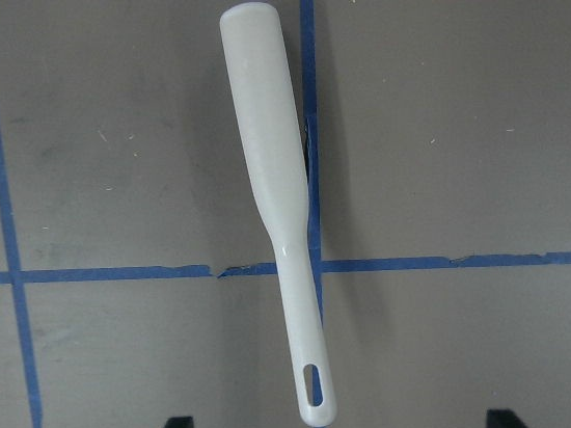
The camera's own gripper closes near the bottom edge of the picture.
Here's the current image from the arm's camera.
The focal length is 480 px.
Left/right offset of the brush handle at (255, 59) with respect to the end effector?
a. left: 42 millimeters b. right: 42 millimeters
-> a.
Need the vertical delta between the gripper's pointing axis and the brush handle at (255, 59) in gripper coordinates.
a. up: 163 millimeters b. down: 163 millimeters
-> a.
From where this photo was taken, how far away is the brush handle at (255, 59)?
a. 305 millimeters b. 116 millimeters c. 495 millimeters d. 188 millimeters
-> a.
